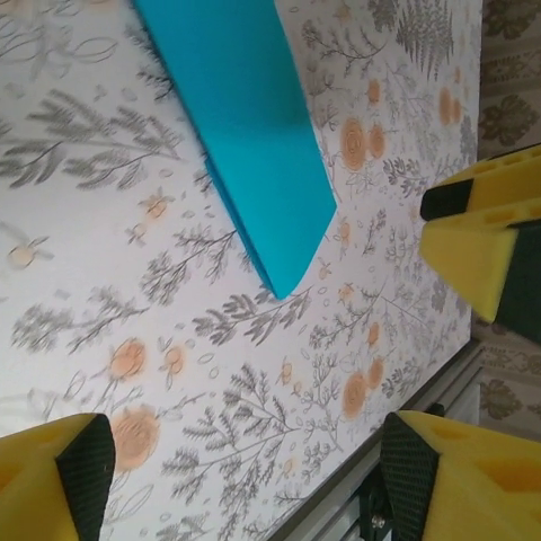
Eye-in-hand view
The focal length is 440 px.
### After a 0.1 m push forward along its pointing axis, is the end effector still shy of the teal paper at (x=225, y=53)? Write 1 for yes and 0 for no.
1

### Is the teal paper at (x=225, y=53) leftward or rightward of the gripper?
Left

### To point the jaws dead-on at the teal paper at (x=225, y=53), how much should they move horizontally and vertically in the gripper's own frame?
Left: 0.010 m, up: 0.074 m

